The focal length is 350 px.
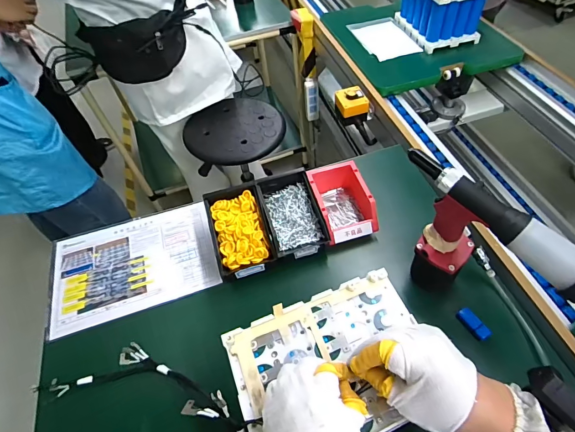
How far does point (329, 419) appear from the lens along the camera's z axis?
0.336 metres

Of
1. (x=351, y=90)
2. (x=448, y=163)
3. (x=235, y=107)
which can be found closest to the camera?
(x=448, y=163)

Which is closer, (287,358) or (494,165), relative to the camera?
(287,358)

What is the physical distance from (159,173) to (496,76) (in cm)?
144.3

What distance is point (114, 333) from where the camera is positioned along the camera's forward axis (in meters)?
0.623

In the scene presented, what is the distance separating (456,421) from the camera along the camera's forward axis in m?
0.325

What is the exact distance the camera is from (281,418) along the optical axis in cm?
34.5

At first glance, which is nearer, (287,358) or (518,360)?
(287,358)

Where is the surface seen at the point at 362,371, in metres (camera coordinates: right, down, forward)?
(0.082, 0.167, 0.366)

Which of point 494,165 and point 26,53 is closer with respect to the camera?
point 494,165

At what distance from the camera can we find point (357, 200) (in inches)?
28.49

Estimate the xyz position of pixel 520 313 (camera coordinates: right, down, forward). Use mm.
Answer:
(401, 169, 562)

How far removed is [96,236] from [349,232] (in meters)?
0.525

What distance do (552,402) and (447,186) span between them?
0.269 m

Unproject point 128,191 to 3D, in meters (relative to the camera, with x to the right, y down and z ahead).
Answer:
(-0.821, -0.128, 1.922)

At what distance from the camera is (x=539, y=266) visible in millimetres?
418

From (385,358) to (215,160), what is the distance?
880 mm

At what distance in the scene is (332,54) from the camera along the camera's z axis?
114.3cm

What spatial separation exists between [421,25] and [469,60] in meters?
0.180

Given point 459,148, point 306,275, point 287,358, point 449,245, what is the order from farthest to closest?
point 459,148 → point 306,275 → point 449,245 → point 287,358

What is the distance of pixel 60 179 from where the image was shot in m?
1.092

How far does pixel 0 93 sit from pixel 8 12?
0.636 ft

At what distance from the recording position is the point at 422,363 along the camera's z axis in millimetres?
325
